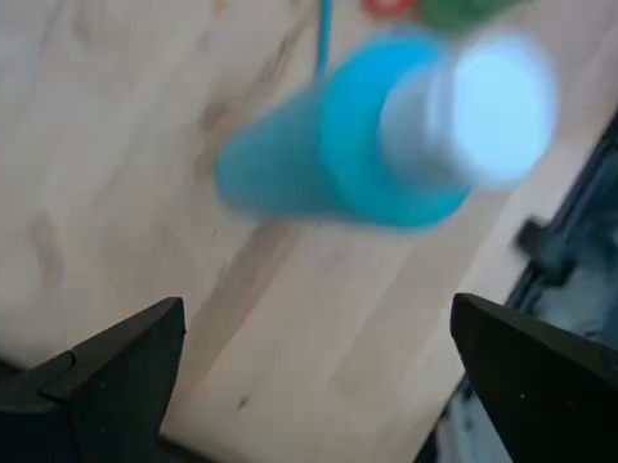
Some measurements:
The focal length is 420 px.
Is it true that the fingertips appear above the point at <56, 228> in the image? No.
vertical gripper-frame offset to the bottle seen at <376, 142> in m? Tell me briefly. Estimate: 0.042 m up.
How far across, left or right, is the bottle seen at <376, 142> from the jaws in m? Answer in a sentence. It comes to 0.014 m to the right.
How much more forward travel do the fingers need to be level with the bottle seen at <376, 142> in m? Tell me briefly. 0.008 m or so.
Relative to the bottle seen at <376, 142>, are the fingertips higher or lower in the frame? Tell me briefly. In the frame, the fingertips appear lower than the bottle seen at <376, 142>.
